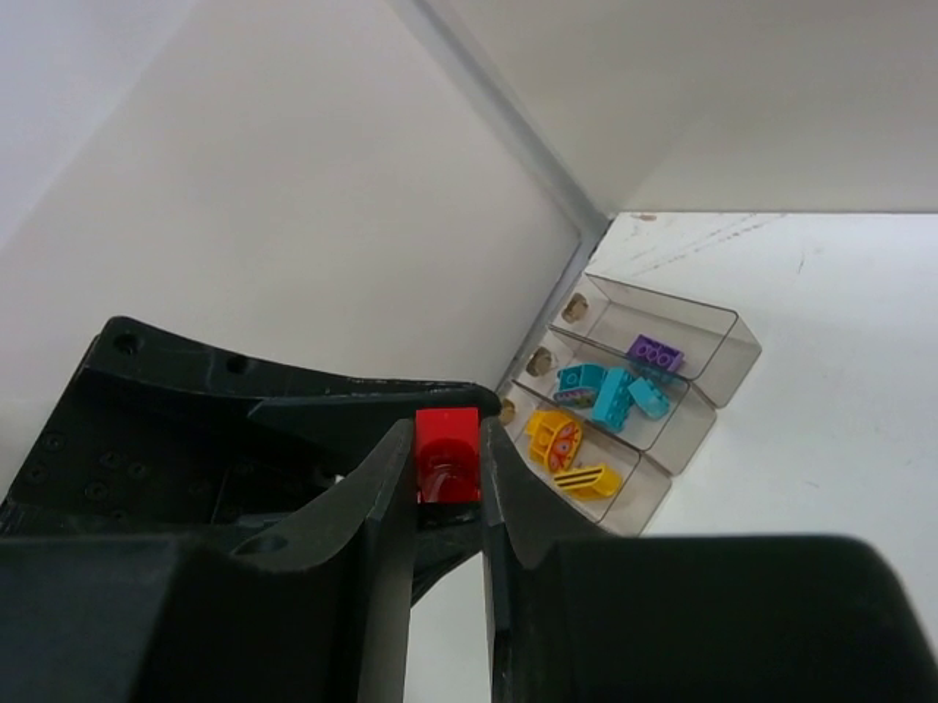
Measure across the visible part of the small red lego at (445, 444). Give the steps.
Real size ≈ 2.3 cm
Endpoints: (445, 409), (447, 503)
Apparent size = sqrt((447 - 445)^2 + (503 - 409)^2) = 94 px
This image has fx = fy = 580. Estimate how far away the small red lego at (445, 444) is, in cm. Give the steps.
Depth = focal length * real size / apparent size = 580 * 2.3 / 94 = 14.2 cm
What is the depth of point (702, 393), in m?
0.54
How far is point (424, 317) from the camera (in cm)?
79.0
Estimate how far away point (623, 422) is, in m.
0.62
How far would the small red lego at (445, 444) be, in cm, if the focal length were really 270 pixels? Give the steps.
Depth = focal length * real size / apparent size = 270 * 2.3 / 94 = 6.6 cm
